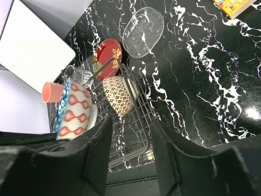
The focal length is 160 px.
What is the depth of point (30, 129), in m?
0.868
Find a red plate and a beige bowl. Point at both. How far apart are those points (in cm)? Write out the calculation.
Red plate: at (107, 52), depth ~ 59.4 cm
Beige bowl: at (118, 96), depth ~ 38.2 cm
Difference across the image ~ 17.7 cm
Depth difference = 59.4 - 38.2 = 21.2 cm
Total distance = sqrt(difference across the image**2 + depth difference**2) = sqrt(17.7**2 + 21.2**2) = 27.6 cm
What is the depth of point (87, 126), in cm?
25.2
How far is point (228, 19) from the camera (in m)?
0.347
